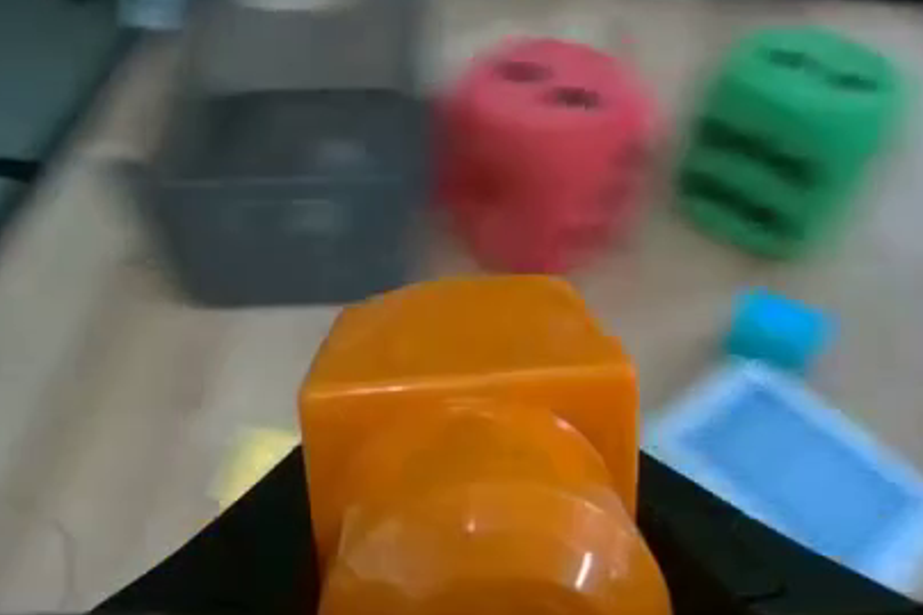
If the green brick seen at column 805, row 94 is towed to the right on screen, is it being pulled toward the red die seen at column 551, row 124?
no
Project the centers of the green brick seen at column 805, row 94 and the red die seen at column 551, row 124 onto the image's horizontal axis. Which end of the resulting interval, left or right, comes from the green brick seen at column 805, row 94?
right
